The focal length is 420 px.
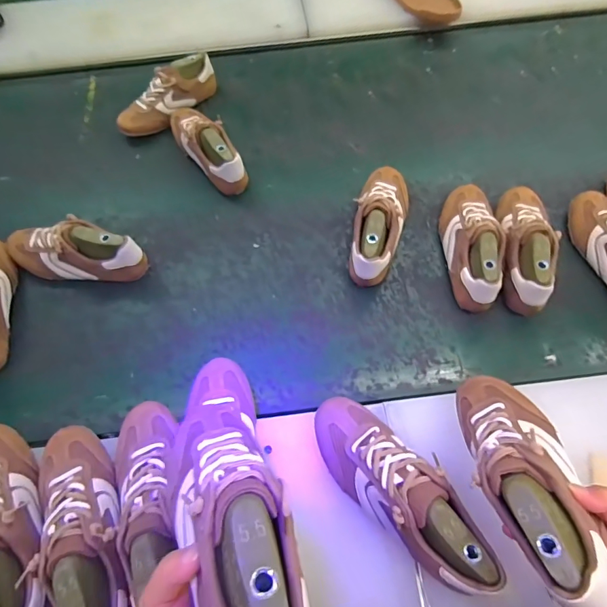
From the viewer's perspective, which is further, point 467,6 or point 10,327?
point 467,6

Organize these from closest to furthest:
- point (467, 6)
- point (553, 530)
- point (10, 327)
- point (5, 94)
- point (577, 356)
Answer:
point (553, 530), point (577, 356), point (10, 327), point (5, 94), point (467, 6)

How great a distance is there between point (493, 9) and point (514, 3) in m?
0.049

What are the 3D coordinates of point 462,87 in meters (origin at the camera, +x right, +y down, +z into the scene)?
(0.346, -0.469, 0.907)

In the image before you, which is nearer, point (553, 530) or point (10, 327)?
point (553, 530)

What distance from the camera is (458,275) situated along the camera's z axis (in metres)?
0.638

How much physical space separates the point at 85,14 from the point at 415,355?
3.760 ft

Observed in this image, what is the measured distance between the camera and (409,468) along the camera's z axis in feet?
1.388

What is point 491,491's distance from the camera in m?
0.371

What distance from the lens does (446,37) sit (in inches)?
39.24

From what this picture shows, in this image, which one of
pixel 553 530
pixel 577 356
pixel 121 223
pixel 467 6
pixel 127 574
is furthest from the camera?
pixel 467 6

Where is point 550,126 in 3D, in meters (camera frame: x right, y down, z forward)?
(0.505, -0.362, 0.856)

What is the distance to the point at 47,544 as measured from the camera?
0.407m

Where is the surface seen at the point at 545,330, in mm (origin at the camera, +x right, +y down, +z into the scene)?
(360, 40, 621)

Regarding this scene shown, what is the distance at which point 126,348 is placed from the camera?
2.103ft

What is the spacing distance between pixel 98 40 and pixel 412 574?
4.093 ft

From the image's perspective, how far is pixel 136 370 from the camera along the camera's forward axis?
0.623 m

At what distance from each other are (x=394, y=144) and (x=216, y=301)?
478 millimetres

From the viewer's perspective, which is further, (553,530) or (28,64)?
(28,64)

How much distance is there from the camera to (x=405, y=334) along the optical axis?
2.087 ft

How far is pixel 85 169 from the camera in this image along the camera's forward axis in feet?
2.766

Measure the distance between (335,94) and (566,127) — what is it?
0.482m

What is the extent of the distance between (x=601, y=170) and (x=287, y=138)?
606 millimetres
